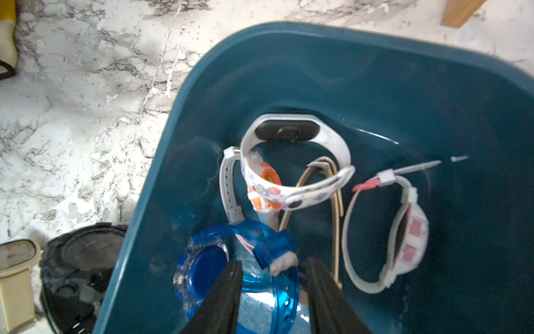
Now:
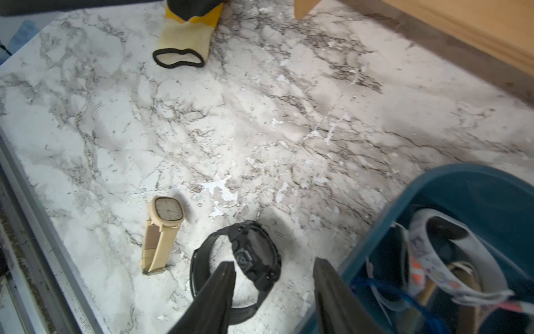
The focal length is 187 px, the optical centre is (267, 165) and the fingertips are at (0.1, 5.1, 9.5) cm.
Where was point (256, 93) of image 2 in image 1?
[81, 75]
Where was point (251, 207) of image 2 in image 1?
[111, 207]
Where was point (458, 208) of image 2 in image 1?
[306, 100]
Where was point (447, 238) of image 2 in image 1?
[305, 140]
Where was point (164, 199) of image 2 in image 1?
[6, 245]
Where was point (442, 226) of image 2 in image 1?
[283, 129]
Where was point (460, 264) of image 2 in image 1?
[318, 163]
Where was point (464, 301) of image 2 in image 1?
[293, 204]
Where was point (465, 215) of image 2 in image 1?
[320, 105]
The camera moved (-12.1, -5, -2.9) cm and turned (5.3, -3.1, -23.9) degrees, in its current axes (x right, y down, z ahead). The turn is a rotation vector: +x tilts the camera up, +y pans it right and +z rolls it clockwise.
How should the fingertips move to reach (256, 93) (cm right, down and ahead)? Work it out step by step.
Same point in image 1: (81, 75)
Lens distortion: small
Without the rotation = (81, 75) rotated by (-5.3, 3.1, 23.9) degrees = (152, 40)
Shift in x = 152 − 256 = -104 px
Pixels from centre = 152 − 267 = -115 px
Depth = (focal length × move right − pixels from centre × move ahead) / shift = (187 × (-12.1) − (-115) × (-2.9)) / (-104) = (-2262.7 − 333.5) / (-104) = -2596.2 / (-104) = 25.0 cm
Right of the camera ≈ -1.4 cm
Down from the camera ≈ -8.9 cm
From the fingertips = (right, down, depth) − fingertips = (-1.4, -8.9, 25.0) − (0.1, 5.1, 9.5) = (-1.5, -14.0, 15.5) cm
Is that point where the fingertips would close? no
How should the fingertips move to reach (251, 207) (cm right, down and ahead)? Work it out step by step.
Same point in image 1: (111, 207)
Lens distortion: small
Without the rotation = (111, 207) rotated by (-5.3, 3.1, 23.9) degrees = (119, 160)
Shift in x = 119 − 251 = -132 px
Pixels from centre = 119 − 267 = -148 px
Depth = (focal length × move right − pixels from centre × move ahead) / shift = (187 × (-12.1) − (-148) × (-2.9)) / (-132) = (-2262.7 − 429.2) / (-132) = -2691.9 / (-132) = 20.4 cm
Right of the camera ≈ -1.7 cm
Down from the camera ≈ 4.3 cm
From the fingertips = (right, down, depth) − fingertips = (-1.7, 4.3, 20.4) − (0.1, 5.1, 9.5) = (-1.8, -0.8, 10.9) cm
Is that point where the fingertips would close? no
